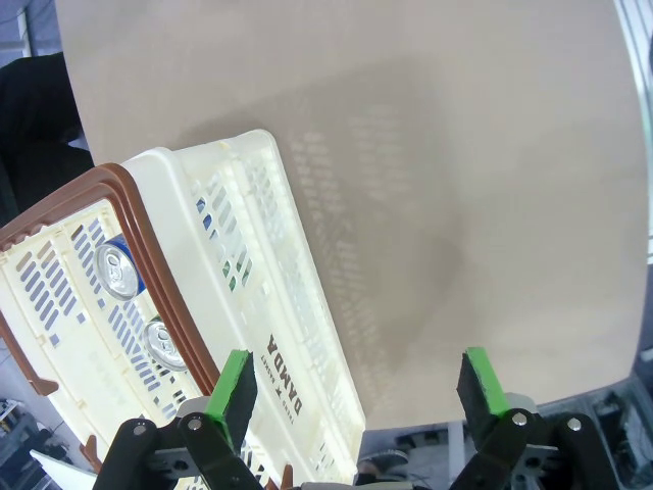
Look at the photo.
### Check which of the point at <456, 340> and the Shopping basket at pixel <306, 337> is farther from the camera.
The point at <456, 340>

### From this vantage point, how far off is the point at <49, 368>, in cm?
Roughly 28.2 centimeters

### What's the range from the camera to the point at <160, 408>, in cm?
Roughly 42.1 centimeters

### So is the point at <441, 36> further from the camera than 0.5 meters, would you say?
No

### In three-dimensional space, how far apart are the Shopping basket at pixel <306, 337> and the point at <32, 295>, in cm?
Roughly 27.9 centimeters

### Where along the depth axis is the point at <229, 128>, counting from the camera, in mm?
Roughly 337 millimeters

